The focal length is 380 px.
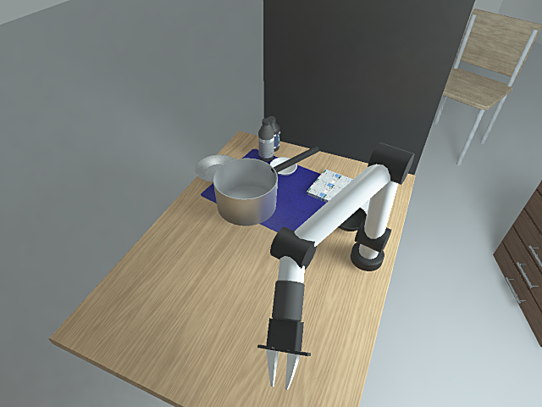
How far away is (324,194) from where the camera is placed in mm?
1262

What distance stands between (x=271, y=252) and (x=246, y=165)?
0.526 metres

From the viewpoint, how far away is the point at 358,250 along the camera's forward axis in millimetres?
1061

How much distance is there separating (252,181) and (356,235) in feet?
1.461

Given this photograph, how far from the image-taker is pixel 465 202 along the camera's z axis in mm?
2357

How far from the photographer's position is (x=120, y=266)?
1.056 meters

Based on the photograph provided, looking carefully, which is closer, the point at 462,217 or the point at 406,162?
the point at 406,162

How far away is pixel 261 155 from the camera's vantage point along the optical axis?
55.25 inches

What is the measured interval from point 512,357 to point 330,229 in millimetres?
1411

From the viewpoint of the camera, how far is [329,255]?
109.1cm

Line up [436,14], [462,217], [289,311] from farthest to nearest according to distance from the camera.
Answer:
[462,217] → [436,14] → [289,311]

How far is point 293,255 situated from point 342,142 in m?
1.083

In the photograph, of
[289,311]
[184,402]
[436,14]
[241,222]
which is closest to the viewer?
[289,311]

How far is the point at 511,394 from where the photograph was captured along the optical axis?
152.7 centimetres

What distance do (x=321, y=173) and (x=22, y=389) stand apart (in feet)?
4.861

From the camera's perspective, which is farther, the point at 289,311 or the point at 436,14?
the point at 436,14

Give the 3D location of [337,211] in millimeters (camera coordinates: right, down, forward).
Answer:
(137, 17, 772)

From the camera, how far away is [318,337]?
0.908 m

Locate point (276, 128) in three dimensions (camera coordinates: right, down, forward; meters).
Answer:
(0.021, -0.280, 1.400)

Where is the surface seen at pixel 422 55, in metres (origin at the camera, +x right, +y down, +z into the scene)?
(0.548, -0.535, 1.361)

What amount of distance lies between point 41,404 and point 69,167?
62.17 inches

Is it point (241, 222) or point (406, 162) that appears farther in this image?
point (241, 222)

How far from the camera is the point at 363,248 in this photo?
1.026 metres
